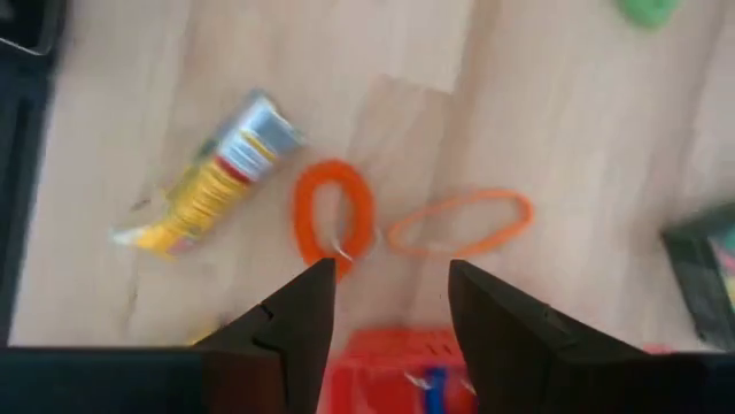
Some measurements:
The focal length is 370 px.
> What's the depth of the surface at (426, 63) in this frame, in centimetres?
19.3cm, roughly.
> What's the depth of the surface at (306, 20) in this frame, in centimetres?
18.7cm, roughly.
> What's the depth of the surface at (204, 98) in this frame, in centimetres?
18.7cm, roughly.
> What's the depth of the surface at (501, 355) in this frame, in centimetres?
7.6cm, roughly.
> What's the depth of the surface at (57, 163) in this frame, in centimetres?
18.4cm, roughly.
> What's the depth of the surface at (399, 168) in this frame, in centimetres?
19.6cm, roughly.
